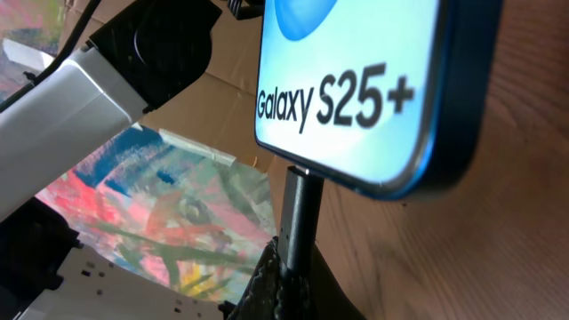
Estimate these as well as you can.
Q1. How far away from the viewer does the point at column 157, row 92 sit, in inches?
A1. The depth is 7.3 inches.

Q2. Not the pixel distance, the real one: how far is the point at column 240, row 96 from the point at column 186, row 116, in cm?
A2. It comes to 15.9 centimeters.

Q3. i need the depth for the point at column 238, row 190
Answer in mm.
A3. The point at column 238, row 190 sits about 957 millimeters away.

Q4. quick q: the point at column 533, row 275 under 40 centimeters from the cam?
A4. Yes.

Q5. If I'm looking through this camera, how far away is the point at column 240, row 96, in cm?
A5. It's roughly 77.5 centimeters from the lens.

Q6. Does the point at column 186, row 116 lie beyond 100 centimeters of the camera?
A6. No.

